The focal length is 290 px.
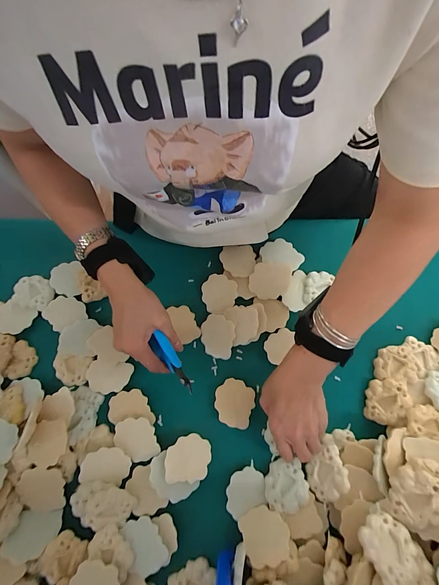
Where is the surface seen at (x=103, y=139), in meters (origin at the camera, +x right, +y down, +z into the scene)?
(-0.078, -0.103, 0.197)

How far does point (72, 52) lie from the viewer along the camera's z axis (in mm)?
160

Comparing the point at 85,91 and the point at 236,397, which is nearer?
the point at 85,91

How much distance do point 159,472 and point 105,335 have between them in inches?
8.16

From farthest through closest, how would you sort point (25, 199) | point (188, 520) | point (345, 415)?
point (25, 199) > point (345, 415) > point (188, 520)

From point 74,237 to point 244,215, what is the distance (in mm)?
208

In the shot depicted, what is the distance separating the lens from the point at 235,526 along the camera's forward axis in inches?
15.17

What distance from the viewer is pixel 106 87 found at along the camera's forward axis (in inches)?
6.78

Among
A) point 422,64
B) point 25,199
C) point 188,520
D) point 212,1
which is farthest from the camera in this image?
point 25,199

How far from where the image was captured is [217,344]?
1.442ft

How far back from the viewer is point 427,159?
0.213m

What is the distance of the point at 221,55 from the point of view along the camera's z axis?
0.153 metres

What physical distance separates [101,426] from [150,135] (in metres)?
0.393

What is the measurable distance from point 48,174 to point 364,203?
1.569ft

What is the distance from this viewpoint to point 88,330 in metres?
0.445

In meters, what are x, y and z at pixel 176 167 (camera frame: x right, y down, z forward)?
(-0.031, -0.090, 0.211)

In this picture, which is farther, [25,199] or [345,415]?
[25,199]

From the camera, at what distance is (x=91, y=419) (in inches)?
16.46

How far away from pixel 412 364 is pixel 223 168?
16.02 inches

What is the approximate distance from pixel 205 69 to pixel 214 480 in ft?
1.465

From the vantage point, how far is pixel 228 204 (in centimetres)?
29.1

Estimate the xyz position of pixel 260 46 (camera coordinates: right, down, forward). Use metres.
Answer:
(0.021, -0.125, 0.148)

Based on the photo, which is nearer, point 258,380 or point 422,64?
point 422,64
